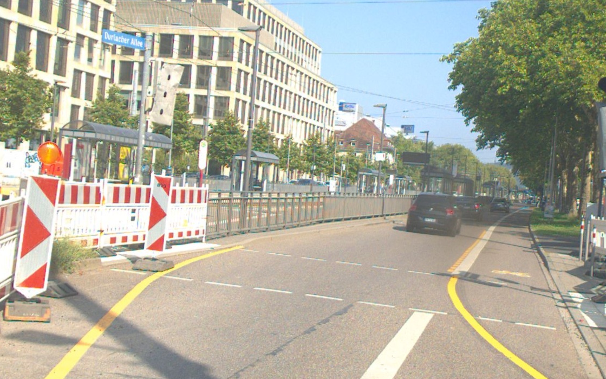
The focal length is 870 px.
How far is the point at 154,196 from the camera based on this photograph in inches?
501

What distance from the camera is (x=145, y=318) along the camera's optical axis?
803 cm

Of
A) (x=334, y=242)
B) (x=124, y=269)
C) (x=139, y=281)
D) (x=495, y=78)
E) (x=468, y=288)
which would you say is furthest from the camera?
(x=495, y=78)

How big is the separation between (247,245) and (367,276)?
354 cm

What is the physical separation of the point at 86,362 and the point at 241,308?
295 centimetres

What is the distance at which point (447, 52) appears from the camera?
158 feet

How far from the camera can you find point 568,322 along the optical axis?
32.6 ft

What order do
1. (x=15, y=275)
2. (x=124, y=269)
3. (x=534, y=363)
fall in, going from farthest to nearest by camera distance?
1. (x=124, y=269)
2. (x=15, y=275)
3. (x=534, y=363)

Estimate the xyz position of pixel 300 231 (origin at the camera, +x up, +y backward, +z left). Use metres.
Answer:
(-0.96, -21.26, 0.07)

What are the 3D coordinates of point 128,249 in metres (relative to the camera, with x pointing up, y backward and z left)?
(-0.83, -12.89, 2.52)

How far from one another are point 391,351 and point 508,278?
7725 mm

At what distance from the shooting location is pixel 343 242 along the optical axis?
19175mm

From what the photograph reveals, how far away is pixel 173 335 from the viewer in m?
7.38

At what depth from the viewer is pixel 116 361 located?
6.25 meters

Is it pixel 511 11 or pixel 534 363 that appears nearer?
pixel 534 363

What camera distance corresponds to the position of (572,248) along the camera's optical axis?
23502 mm

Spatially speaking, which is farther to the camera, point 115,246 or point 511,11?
point 511,11

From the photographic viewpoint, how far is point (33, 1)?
7003 cm

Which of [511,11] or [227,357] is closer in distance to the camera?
[227,357]

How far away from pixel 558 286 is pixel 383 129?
23671 mm

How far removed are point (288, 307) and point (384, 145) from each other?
2841cm

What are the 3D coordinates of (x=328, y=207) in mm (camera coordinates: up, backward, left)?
(-538, -27732, -818)

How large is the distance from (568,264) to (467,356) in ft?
41.1
